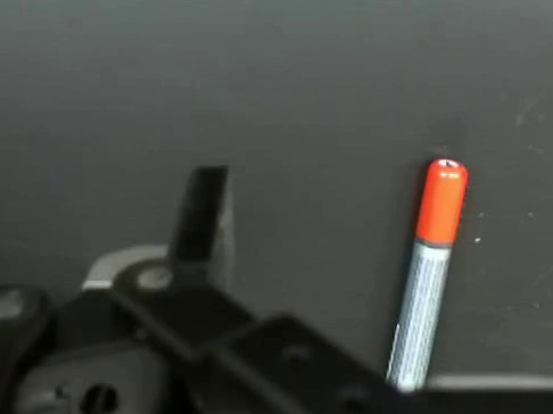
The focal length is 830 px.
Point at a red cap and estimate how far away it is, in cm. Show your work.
Pixel: (439, 216)
Edge pixels: (433, 245), (450, 160)
Apparent size = sqrt((450 - 433)^2 + (245 - 160)^2) = 87 px
Actual size: about 4.1 cm
Depth = focal length * actual size / apparent size = 830 * 4.1 / 87 = 39.1 cm
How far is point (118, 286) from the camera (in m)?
0.113
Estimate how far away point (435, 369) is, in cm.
42.6
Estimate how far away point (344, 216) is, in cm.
40.1
